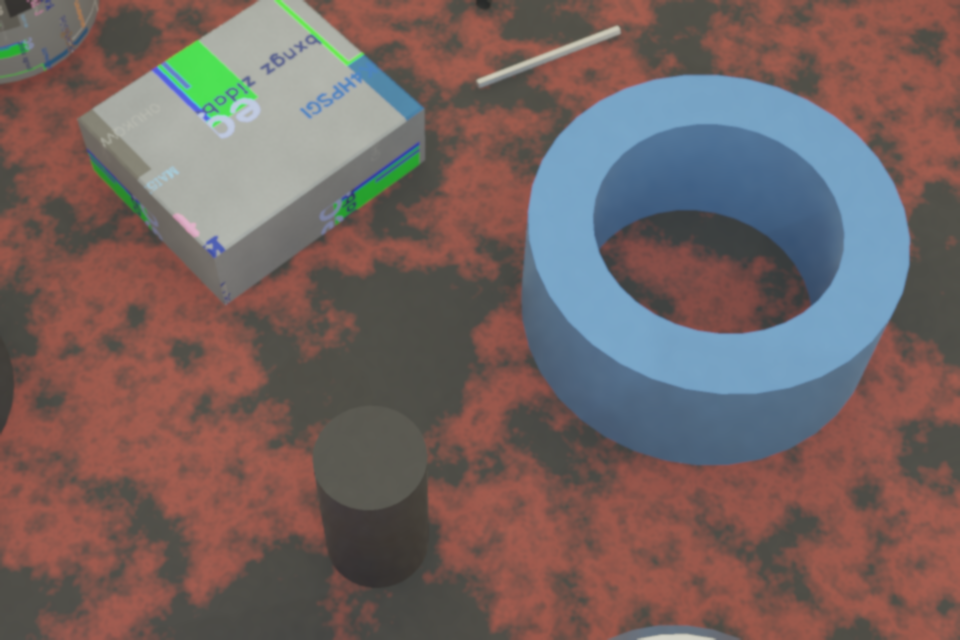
distance camera the cylinder at (373, 495)
Answer in centimetres. Number only.
41.7
Give me the direct distance from point (609, 409) to the cylinder at (373, 495). Answer in centimetres. Number only.
9.2
Measure point (773, 232) to the box at (254, 142), straight line. Answer in centimetres. Number only.
17.4
